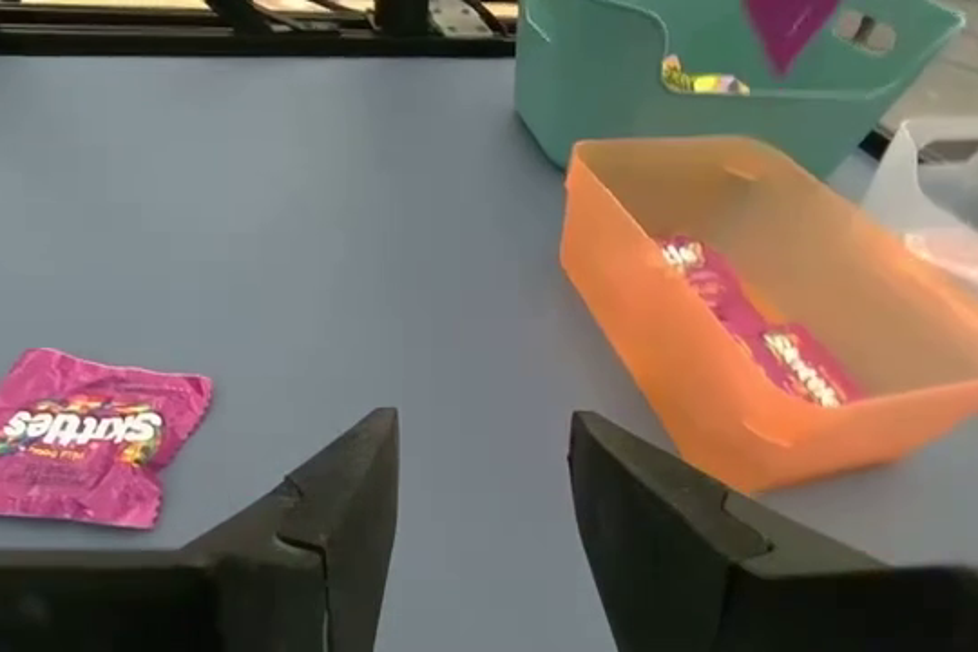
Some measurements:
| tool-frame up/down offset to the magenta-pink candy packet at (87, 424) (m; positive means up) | -0.058 |
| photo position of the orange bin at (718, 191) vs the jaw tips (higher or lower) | higher |
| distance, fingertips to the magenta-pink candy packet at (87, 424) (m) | 0.185 |
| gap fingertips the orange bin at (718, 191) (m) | 0.301 |
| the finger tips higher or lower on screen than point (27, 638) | higher |
